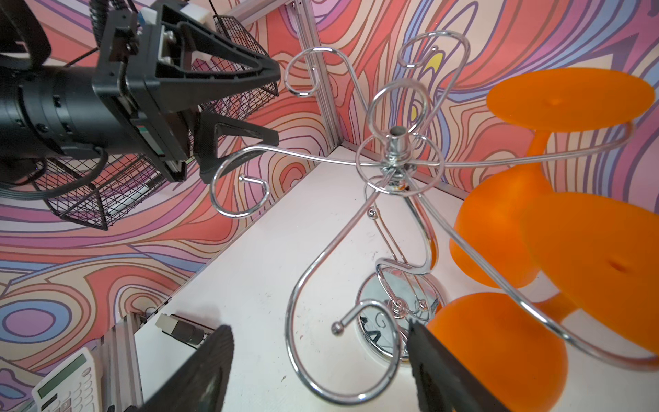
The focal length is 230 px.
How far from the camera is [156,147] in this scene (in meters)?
0.17

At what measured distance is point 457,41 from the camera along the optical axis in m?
0.36

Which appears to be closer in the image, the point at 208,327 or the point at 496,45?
the point at 496,45

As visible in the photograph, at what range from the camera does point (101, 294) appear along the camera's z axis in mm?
528

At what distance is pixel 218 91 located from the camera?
0.15 m

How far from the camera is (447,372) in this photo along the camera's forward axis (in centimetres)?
6.7

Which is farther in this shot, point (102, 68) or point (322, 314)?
point (322, 314)

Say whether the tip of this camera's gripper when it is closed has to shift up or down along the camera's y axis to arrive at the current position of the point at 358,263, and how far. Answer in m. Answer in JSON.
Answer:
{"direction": "down", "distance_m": 0.060}

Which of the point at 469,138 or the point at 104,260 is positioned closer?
the point at 469,138

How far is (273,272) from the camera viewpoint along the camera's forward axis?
1.716 ft

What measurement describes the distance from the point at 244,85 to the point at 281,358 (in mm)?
417

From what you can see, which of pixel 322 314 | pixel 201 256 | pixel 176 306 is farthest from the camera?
pixel 201 256

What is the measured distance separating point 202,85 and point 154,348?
1.916 ft

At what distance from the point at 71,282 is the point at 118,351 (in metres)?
0.18

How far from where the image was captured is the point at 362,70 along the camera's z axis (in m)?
0.53

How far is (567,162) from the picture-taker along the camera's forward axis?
1.141 feet

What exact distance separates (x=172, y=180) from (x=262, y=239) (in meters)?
0.40

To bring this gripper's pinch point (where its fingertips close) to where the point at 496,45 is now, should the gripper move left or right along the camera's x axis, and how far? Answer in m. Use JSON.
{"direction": "right", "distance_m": 0.259}

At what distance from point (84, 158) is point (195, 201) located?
1.439 feet

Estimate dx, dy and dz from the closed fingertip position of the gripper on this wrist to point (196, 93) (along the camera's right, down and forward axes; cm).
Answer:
(-7.3, -11.6, 4.9)

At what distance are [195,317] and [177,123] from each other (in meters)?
0.48

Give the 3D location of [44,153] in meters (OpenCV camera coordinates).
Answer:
(-0.186, -0.034, 0.158)

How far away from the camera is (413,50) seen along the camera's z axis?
1.378 ft

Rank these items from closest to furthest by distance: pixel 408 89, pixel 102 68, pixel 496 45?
pixel 102 68
pixel 496 45
pixel 408 89

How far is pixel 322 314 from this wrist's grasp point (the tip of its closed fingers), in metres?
0.37

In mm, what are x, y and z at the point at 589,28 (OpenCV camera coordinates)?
(309, -187, 261)

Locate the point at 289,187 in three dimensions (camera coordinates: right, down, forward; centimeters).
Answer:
(-8.6, -5.7, 75.3)
